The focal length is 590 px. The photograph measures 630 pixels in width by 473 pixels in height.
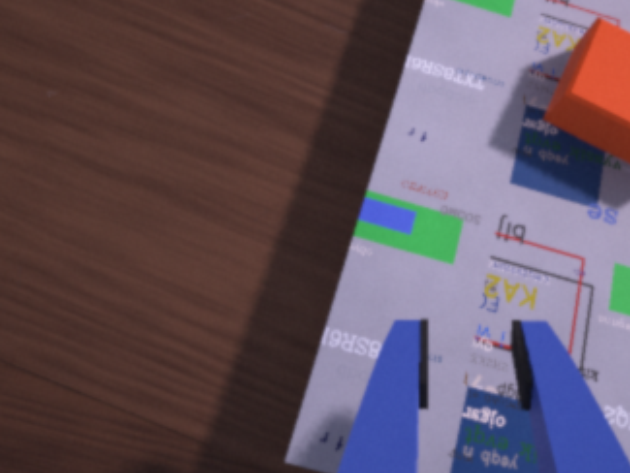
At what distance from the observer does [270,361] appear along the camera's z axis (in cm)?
22.4

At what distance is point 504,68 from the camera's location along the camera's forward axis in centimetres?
20.8

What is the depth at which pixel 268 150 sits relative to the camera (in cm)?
23.9

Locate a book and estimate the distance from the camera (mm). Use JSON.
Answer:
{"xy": [599, 231], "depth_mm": 195}

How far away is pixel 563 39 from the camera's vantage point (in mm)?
211

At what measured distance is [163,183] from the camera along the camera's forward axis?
0.237m

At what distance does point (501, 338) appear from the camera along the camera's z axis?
0.189 metres
